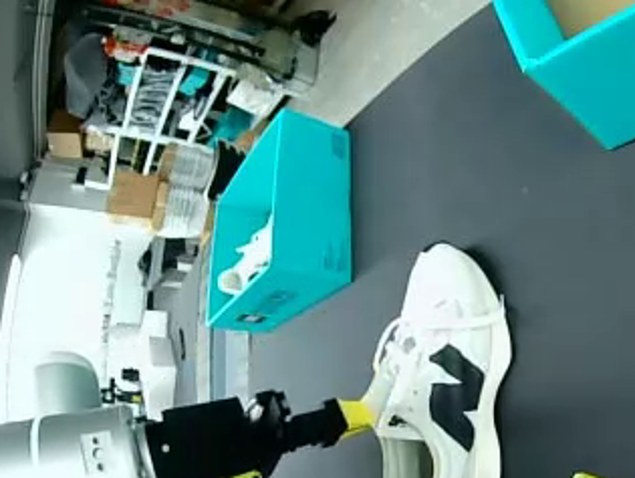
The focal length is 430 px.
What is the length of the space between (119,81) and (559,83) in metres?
3.799

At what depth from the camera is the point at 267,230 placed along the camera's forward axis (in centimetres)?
73.8

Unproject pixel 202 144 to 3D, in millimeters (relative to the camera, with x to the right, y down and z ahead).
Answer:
(-1205, -997, 4213)

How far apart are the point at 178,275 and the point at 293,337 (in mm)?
3139

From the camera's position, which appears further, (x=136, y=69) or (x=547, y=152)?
(x=136, y=69)

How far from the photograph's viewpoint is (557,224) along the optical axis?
13.98 inches

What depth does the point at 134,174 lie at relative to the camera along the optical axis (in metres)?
2.833

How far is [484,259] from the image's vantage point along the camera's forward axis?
16.81 inches

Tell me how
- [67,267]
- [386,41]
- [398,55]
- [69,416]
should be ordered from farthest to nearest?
[67,267] → [386,41] → [398,55] → [69,416]

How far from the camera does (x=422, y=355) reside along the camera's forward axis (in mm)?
364

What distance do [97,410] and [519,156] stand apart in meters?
0.456

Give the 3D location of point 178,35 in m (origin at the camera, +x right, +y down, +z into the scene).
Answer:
(-1.133, -1.584, 2.887)

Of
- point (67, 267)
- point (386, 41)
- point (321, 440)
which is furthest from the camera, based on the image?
point (67, 267)

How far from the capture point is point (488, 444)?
0.340 m

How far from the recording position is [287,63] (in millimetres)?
3220

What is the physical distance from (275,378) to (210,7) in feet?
10.878

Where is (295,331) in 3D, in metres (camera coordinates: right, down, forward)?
(-0.045, 0.175, 0.800)

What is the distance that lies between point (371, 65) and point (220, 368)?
2.041m

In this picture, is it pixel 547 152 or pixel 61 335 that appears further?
pixel 61 335

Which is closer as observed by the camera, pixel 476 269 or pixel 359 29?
pixel 476 269

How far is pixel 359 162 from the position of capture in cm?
71.6

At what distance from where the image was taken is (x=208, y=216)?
118.94 inches

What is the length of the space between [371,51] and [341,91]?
349 mm
